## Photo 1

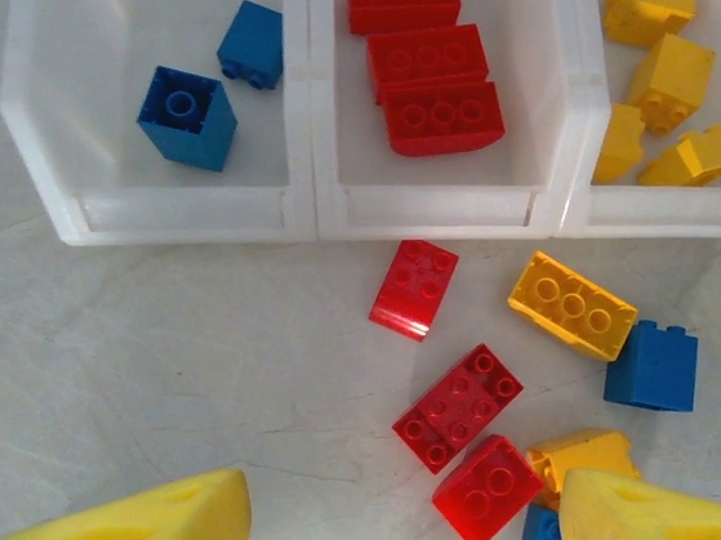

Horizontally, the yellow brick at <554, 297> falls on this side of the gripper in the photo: right
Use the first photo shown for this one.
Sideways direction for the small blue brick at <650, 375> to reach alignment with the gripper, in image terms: left.
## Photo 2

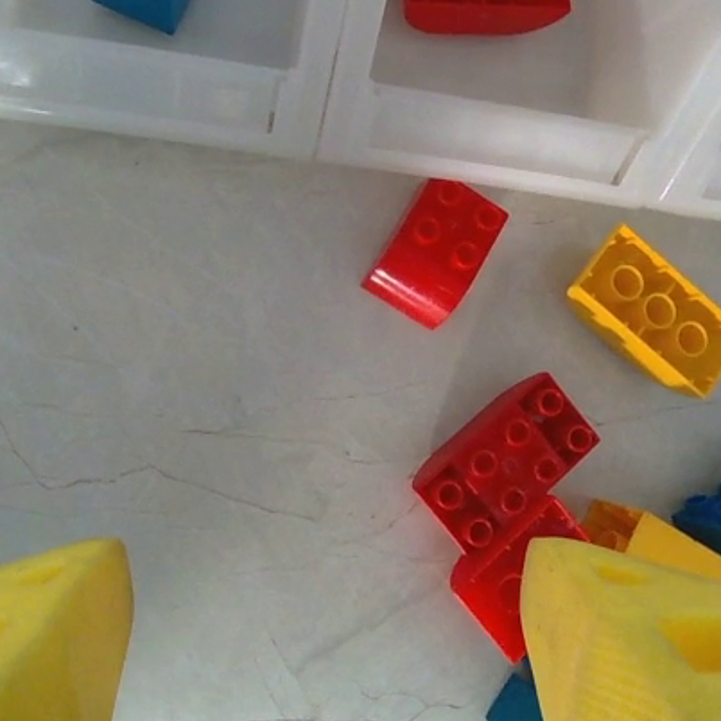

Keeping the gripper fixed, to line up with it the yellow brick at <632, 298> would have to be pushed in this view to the left.
